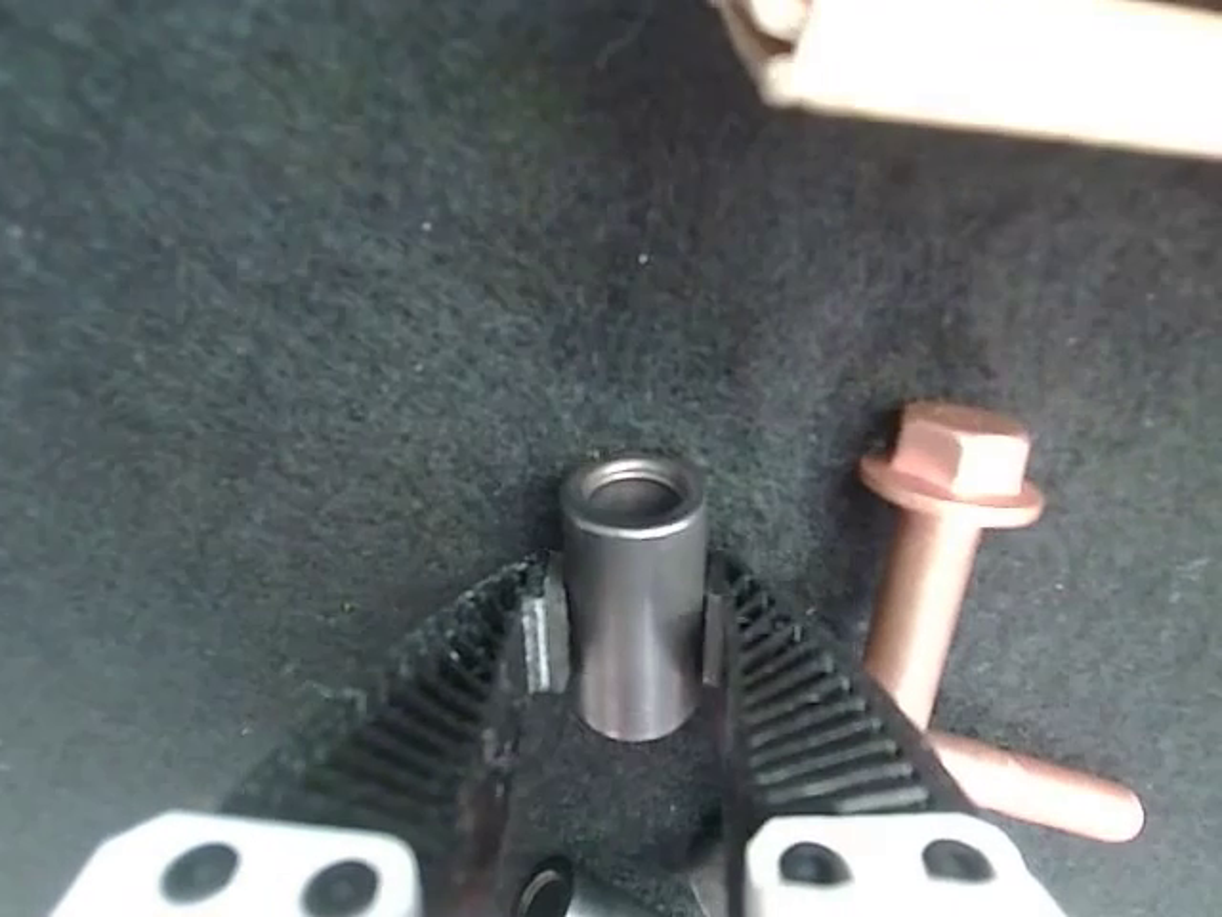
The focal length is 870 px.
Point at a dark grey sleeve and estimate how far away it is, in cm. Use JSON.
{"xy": [631, 583], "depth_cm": 10.7}
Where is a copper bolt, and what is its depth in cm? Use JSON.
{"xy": [940, 554], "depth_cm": 10.8}
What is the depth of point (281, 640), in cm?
13.5
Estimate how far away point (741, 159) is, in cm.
9.7
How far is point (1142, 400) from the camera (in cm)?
10.8
